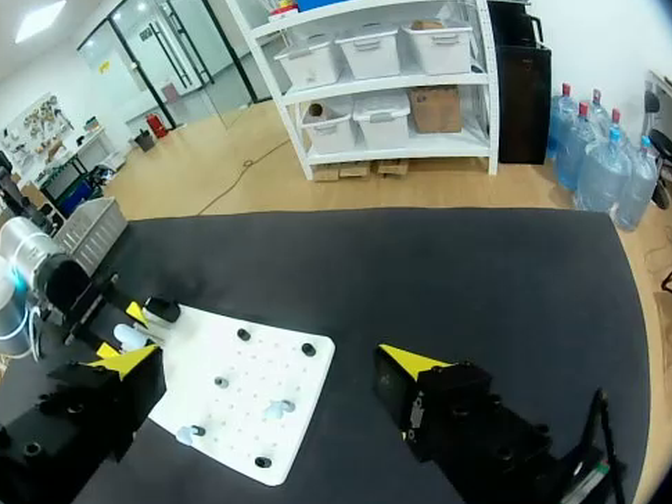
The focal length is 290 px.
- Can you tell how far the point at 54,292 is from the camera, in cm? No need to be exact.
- 24 cm
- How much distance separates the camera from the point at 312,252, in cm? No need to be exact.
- 38 cm
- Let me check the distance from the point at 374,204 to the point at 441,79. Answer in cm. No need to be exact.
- 74 cm
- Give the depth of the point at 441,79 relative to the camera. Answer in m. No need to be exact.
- 1.13 m
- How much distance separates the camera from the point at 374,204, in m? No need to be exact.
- 1.54 m
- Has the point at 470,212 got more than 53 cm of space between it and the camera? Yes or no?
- No
